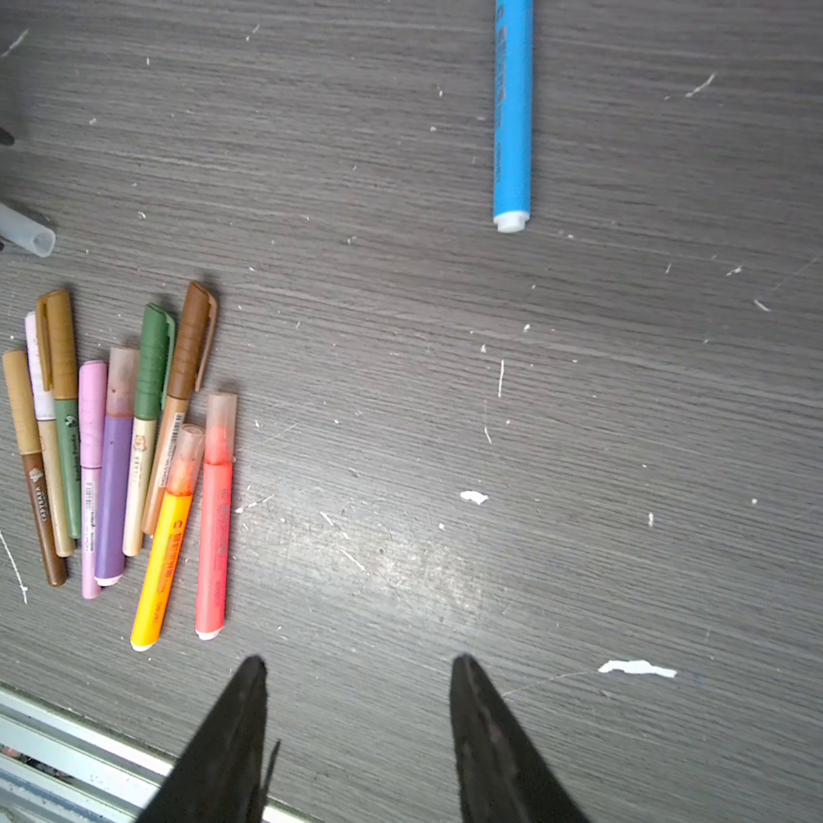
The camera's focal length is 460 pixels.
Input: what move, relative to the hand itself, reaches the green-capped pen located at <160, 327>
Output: left 11.6 cm, then up 1.6 cm, then forward 18.0 cm
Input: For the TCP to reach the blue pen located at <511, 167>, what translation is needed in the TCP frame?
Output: right 5.9 cm, then up 8.8 cm, then forward 15.9 cm
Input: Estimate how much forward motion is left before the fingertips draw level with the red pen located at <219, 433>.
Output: 15.5 cm
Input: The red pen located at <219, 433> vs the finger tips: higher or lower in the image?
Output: higher
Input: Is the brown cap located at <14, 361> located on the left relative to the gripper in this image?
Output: yes
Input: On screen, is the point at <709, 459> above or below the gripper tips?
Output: above
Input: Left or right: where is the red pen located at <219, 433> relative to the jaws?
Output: left
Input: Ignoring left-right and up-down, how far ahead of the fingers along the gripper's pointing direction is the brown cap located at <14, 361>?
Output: 19.3 cm
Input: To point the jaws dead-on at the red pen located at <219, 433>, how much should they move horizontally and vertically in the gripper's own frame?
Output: left 8.3 cm, then down 3.1 cm
